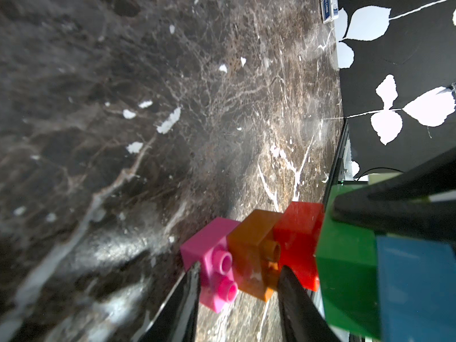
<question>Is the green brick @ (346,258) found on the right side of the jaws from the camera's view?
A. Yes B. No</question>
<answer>A.</answer>
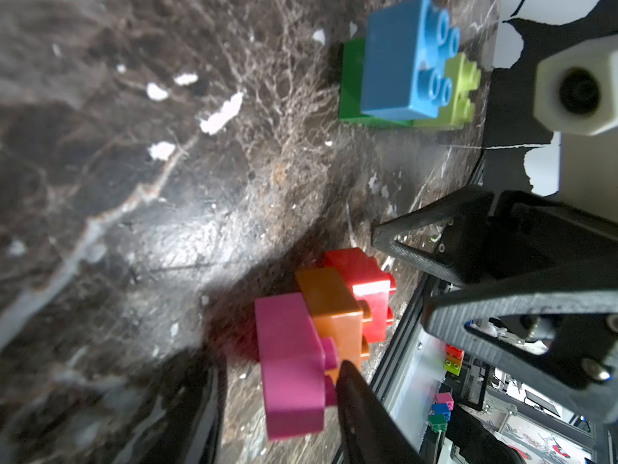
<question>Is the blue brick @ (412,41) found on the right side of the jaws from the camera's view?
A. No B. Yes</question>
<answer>B.</answer>
